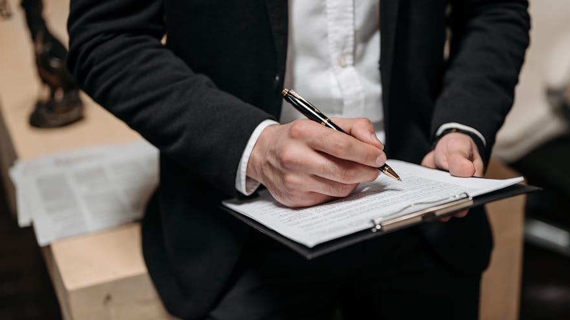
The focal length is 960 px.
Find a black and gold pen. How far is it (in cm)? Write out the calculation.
Location: (323, 121)
Opposite edges: (282, 90), (401, 180)
Size in the image = sqrt((401 - 282)^2 + (180 - 90)^2) = 149 px
Actual size: about 14.0 cm
Distance from the camera = focal length * actual size / size in the image = 960 * 14.0 / 149 = 90.2 cm
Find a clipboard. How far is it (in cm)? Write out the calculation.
Location: (389, 220)
Opposite edges: (226, 210), (539, 189)
Size in the image = sqrt((539 - 226)^2 + (210 - 189)^2) = 314 px
Actual size: about 27.2 cm
Distance from the camera = focal length * actual size / size in the image = 960 * 27.2 / 314 = 83.2 cm
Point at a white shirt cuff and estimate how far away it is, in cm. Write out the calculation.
Location: (244, 162)
Opposite edges: (240, 192), (262, 121)
Size in the image = sqrt((262 - 240)^2 + (192 - 121)^2) = 74 px
Actual size: about 7.2 cm
Distance from the camera = focal length * actual size / size in the image = 960 * 7.2 / 74 = 93.4 cm
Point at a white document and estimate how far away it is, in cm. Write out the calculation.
Location: (365, 202)
Opposite edges: (226, 205), (521, 178)
Size in the image = sqrt((521 - 226)^2 + (205 - 178)^2) = 296 px
Actual size: about 27.1 cm
Distance from the camera = focal length * actual size / size in the image = 960 * 27.1 / 296 = 87.9 cm
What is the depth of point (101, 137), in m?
1.565
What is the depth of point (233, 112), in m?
0.928
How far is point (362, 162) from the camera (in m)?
0.865
